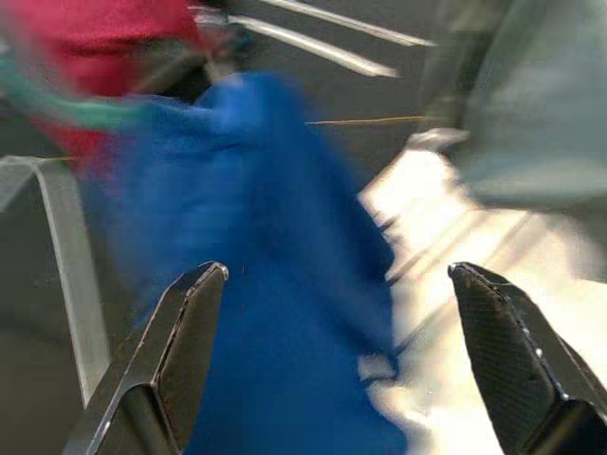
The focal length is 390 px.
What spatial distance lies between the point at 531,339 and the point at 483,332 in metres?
0.018

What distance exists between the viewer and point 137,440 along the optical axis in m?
0.068

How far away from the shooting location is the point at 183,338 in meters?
0.079

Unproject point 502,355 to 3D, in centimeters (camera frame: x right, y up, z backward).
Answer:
(4.2, -2.8, -8.2)

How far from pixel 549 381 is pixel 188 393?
70mm

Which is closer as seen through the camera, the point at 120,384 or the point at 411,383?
the point at 120,384

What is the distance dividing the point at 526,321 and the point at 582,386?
0.015m

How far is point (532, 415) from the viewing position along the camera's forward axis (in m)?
0.071

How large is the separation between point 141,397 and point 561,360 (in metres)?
0.075

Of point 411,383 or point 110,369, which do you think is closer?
point 110,369

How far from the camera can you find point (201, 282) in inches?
3.66

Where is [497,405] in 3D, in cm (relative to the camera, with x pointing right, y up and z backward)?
(4.1, -3.9, -8.2)

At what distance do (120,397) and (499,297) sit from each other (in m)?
0.079

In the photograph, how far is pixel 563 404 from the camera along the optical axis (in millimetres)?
64

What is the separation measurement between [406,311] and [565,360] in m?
0.819

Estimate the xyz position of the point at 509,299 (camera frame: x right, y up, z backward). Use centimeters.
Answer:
(4.5, -1.7, -8.5)

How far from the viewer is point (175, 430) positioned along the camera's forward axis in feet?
0.245

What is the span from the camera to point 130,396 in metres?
0.065

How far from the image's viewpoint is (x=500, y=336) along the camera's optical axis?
8.4 centimetres

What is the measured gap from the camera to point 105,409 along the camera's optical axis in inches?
2.43
